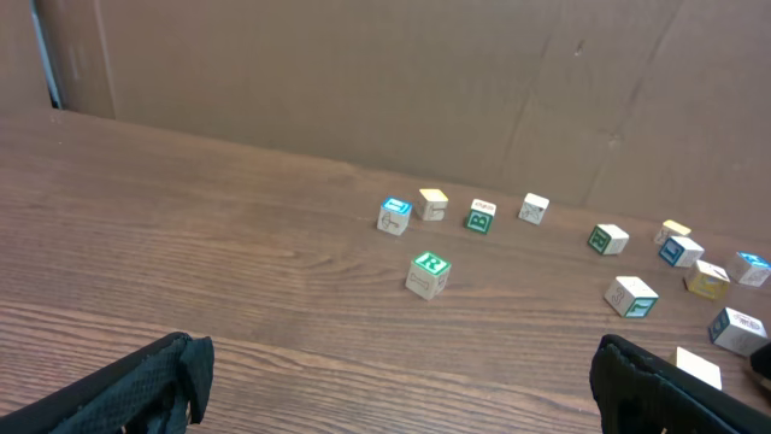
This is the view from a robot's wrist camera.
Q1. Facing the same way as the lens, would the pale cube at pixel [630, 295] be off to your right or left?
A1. Right

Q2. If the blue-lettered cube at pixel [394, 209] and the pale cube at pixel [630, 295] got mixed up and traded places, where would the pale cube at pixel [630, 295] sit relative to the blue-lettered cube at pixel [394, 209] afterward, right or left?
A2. Left

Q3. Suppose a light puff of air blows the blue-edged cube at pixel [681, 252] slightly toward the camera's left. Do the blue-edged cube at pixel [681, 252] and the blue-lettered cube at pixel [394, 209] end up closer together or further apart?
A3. Closer together

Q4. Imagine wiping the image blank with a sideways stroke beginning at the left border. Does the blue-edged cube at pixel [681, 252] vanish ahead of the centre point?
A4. No

